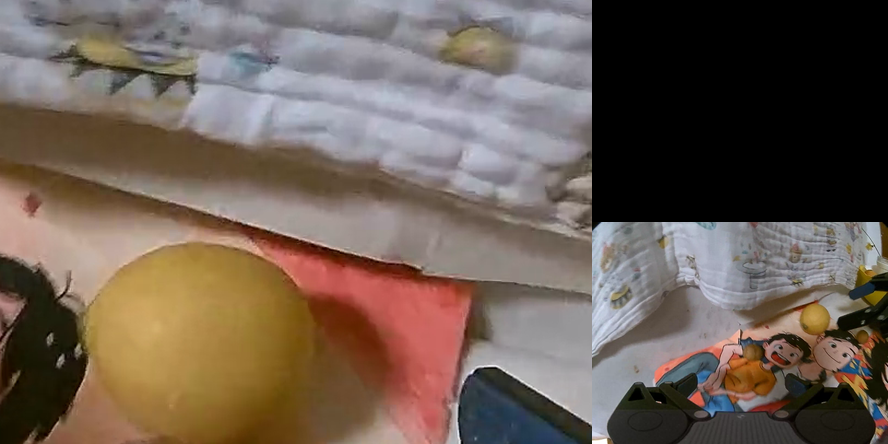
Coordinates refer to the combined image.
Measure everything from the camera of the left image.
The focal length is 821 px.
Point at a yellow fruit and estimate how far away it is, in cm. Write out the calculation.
Position in the image: (201, 341)
Opposite edges: (83, 329), (321, 367)
Span in pixels = sqrt((321 - 83)^2 + (367 - 329)^2) = 241 px
Physical span ≈ 6.4 cm
Distance = focal length * physical span / span in pixels = 821 * 6.4 / 241 = 21.8 cm
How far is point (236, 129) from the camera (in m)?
0.20
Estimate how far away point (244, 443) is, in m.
0.21
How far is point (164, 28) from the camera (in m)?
0.20
